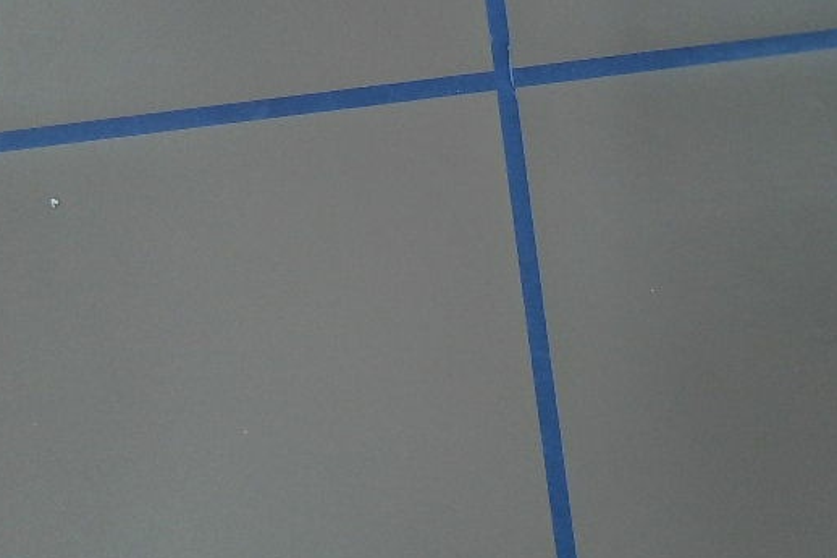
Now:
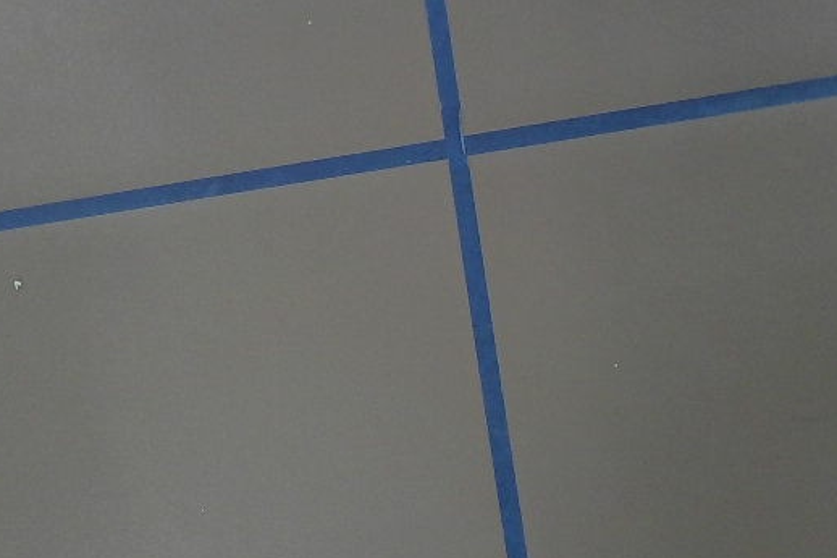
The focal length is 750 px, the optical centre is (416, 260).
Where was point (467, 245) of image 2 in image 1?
[514, 173]
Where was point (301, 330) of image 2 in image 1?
[348, 254]
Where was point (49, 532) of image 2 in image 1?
[80, 458]
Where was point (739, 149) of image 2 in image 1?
[767, 90]
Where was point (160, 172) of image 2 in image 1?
[208, 93]
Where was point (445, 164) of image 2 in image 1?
[494, 95]
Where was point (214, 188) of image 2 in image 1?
[263, 111]
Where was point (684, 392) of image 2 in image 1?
[714, 316]
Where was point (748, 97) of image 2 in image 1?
[777, 43]
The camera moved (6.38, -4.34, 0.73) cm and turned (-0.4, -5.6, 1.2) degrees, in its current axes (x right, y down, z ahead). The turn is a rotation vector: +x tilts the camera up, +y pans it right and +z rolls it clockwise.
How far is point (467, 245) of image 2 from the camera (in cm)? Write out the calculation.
Same point in image 1: (514, 173)
Lens distortion: small
Without the rotation = (514, 173) rotated by (0.4, 5.6, -1.2) degrees = (588, 163)
Parallax in x = 588 − 467 = 121 px
Pixels from centre = 588 − 416 = 172 px
Depth = (focal length × move right − pixels from centre × move ahead) / parallax = (750 × 6.38 − 172 × 0.73) / 121 = (4785 − 125.56) / 121 = 4659.44 / 121 = 38.5 cm
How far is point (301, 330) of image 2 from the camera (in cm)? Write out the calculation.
Same point in image 1: (348, 254)
Lens distortion: small
Without the rotation = (348, 254) rotated by (0.4, 5.6, -1.2) degrees = (421, 249)
Parallax in x = 421 − 301 = 120 px
Pixels from centre = 421 − 416 = 5 px
Depth = (focal length × move right − pixels from centre × move ahead) / parallax = (750 × 6.38 − 5 × 0.73) / 120 = (4785 − 3.65) / 120 = 4781.35 / 120 = 39.8 cm
